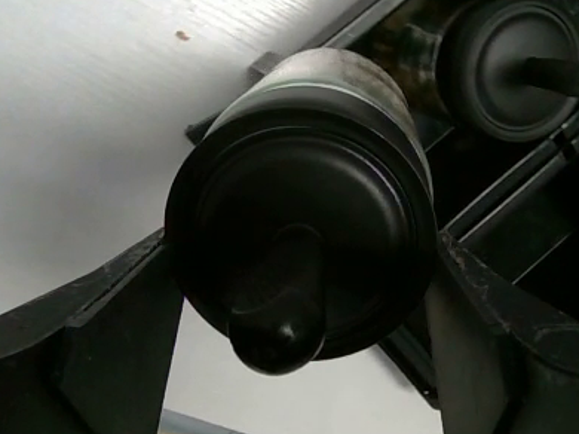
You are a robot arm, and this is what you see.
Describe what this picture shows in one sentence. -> A gripper's two dark jaws are on either side of a round container with a black top and a protruding spout or handle, above a white surface, with a similar black-topped item in a black tray or rack at the upper right.
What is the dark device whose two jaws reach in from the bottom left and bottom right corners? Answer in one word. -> Gripper
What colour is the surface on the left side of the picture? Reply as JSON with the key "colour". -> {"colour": "white"}
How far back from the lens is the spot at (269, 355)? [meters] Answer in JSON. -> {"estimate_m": 0.096}
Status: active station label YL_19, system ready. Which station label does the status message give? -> YL_19
